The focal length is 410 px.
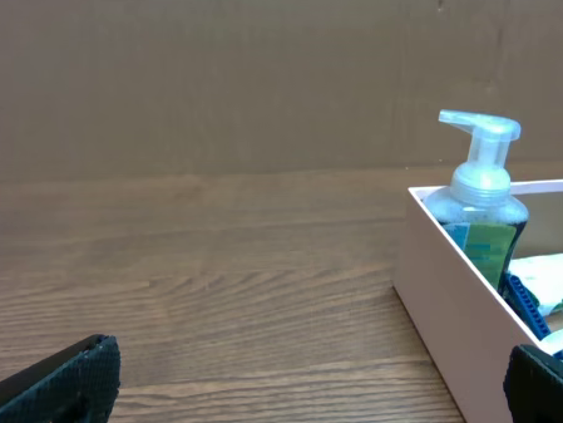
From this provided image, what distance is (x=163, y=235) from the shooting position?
472mm

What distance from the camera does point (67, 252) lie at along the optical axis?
1.463 ft

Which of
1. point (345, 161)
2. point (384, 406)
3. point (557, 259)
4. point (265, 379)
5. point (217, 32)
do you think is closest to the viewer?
point (384, 406)

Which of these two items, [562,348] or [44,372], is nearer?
[44,372]

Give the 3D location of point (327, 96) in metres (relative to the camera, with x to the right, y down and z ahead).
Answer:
(0.067, -0.164, 0.577)

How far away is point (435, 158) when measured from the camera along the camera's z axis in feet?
2.10

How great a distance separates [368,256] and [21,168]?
0.50 metres

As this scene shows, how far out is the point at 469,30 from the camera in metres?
0.55

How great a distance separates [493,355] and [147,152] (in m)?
0.52

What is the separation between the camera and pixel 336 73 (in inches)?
22.11

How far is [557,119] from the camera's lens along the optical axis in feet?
2.04

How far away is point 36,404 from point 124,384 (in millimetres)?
252

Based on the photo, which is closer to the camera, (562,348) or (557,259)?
(562,348)

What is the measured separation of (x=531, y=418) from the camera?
8.1cm

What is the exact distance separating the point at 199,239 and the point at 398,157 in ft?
1.12

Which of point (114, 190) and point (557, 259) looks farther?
point (114, 190)

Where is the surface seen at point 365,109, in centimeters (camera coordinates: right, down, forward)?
(12.4, -14.9, 59.1)

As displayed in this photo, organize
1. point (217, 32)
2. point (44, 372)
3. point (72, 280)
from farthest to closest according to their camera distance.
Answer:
1. point (217, 32)
2. point (72, 280)
3. point (44, 372)

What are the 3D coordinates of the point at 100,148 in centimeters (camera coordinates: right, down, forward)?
(-25.2, -8.8, 59.1)

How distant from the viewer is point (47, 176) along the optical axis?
0.60 metres

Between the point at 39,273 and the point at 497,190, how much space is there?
0.42m

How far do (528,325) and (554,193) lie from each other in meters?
0.12

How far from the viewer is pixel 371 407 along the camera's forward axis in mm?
270
